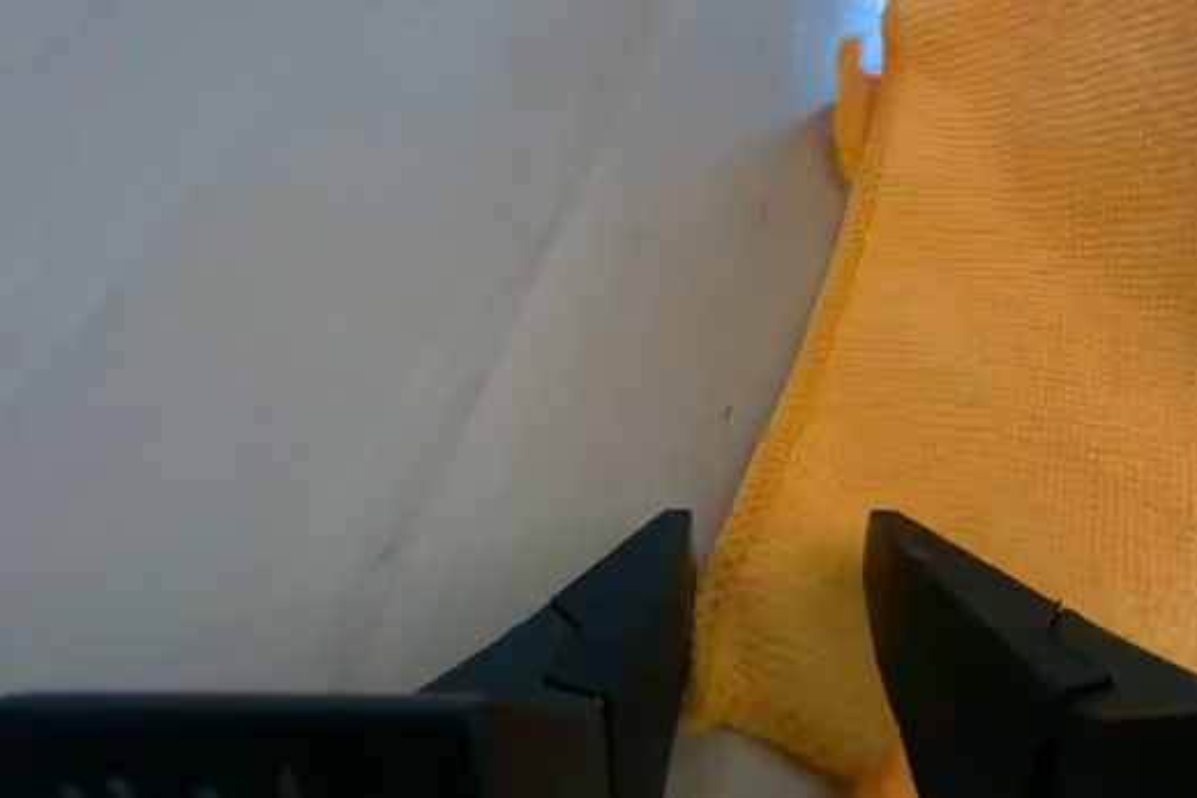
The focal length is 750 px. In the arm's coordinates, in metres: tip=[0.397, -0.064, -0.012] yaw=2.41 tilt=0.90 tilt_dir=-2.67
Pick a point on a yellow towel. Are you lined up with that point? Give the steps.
Yellow towel: pixel (1115, 379)
Spot straight below the gripper: (771, 552)
Gap right in the picture ≈ 0.050 m
Gap up in the picture ≈ 0.027 m
Picture right, in the arm's axes = (cos(yaw), sin(yaw)) = (cos(2.41), sin(2.41)) = (-0.744, 0.668)
Picture up, in the arm's axes = (-sin(yaw), cos(yaw)) = (-0.668, -0.744)
Move = gap right * picture right + gap up * picture up = 0.050 * (-0.744, 0.668) + 0.027 * (-0.668, -0.744) = (-0.055, 0.013) m
Target = tip + move = (0.397, -0.064) + (-0.055, 0.013) = (0.342, -0.051) m
Length of the move = sqrt((-0.055)^2 + 0.013^2) = 0.057 m
Lined up (within 0.02 m)? 0.057 >= 0.02, so no
